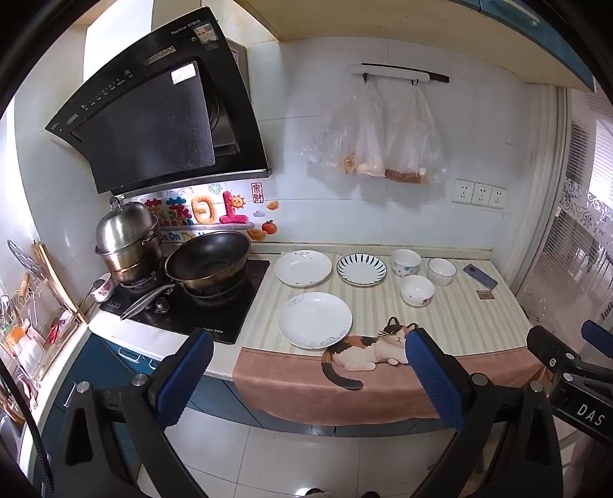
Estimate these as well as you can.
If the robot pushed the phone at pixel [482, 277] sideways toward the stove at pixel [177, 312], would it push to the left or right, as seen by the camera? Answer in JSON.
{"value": "left"}
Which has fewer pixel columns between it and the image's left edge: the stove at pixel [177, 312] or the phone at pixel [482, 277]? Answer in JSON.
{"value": "the stove"}
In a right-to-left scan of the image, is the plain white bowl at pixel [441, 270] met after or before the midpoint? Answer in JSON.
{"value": "before"}
